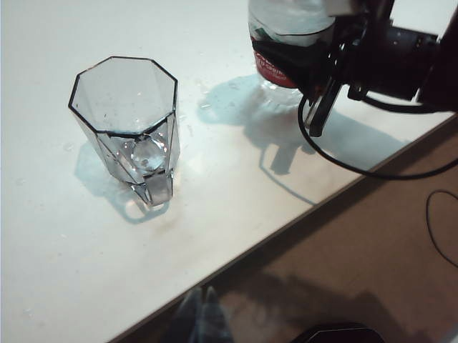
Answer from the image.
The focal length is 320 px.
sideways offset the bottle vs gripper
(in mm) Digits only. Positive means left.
-58
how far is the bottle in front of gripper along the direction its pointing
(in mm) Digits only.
228
